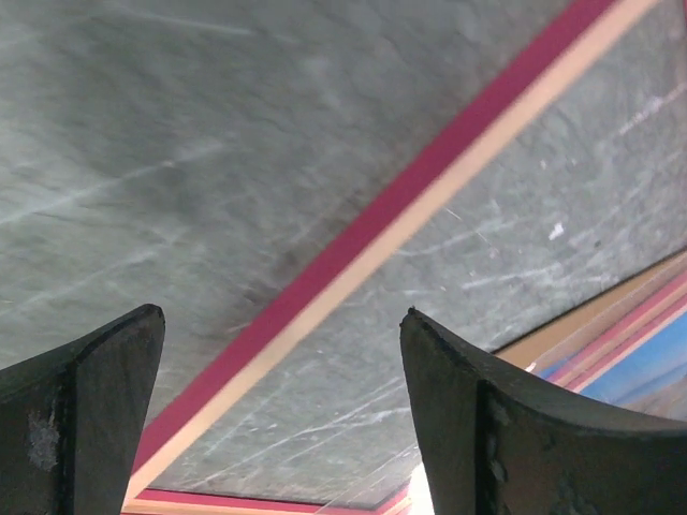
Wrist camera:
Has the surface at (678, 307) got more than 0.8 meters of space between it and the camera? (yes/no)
No.
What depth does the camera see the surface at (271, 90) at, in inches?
Its depth is about 6.5 inches.
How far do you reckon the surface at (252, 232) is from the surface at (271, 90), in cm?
They're about 6.2 centimeters apart.
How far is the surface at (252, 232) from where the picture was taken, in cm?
Close to 20.0 centimeters.
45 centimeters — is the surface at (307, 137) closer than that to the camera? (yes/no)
Yes.
